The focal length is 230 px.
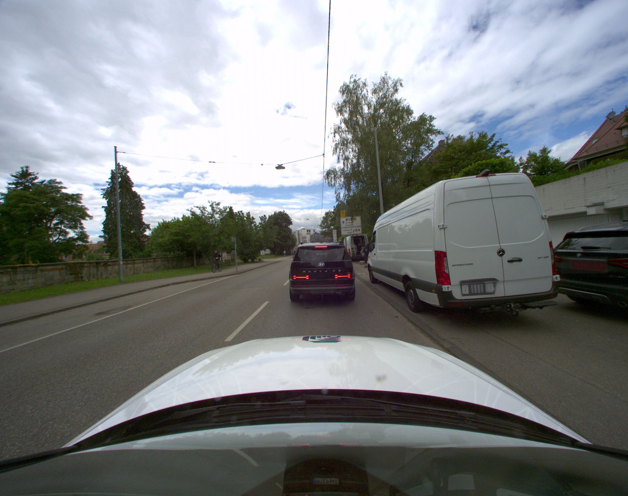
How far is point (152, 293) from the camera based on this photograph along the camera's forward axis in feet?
35.1

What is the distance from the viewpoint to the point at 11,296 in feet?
34.2

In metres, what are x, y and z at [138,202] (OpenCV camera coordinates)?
(-35.89, -8.77, 47.01)

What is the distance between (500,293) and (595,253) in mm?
1750

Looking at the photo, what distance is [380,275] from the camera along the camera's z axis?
795 centimetres

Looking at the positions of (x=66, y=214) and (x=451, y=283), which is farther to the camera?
(x=66, y=214)

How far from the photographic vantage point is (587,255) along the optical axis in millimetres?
4046

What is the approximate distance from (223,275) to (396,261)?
1427cm

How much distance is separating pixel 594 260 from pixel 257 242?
31.5m

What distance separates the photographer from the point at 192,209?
21.8 meters

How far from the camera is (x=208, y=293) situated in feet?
30.7

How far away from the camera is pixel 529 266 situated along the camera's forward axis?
3.89 m

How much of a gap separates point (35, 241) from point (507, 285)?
171 ft

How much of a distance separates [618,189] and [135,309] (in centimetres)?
1543

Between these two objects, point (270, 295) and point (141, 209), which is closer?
point (270, 295)

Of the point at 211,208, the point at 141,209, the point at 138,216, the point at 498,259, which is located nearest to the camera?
the point at 498,259

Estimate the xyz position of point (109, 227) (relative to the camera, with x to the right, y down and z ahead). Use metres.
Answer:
(-38.60, -3.51, 43.33)

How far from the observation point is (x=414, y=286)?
4.96 m

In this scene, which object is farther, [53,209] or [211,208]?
[53,209]

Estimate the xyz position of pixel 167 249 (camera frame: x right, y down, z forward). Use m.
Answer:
(-17.67, 0.36, 27.43)

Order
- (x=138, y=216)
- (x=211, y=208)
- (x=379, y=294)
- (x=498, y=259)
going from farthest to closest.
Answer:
(x=138, y=216), (x=211, y=208), (x=379, y=294), (x=498, y=259)

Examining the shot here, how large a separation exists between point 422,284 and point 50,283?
63.1ft

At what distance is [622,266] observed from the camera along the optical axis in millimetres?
3621
